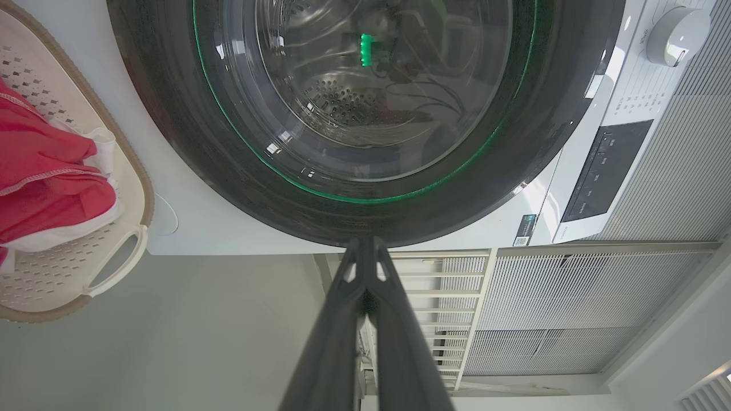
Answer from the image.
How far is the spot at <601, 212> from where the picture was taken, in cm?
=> 52.8 centimeters.
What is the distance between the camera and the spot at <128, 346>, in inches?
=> 20.9 inches.
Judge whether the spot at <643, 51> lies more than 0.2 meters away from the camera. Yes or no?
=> Yes.
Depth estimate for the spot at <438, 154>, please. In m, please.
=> 0.403 meters.
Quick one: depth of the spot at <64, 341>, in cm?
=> 40.9 centimeters.
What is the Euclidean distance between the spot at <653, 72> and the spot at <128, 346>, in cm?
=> 103.2 centimeters.
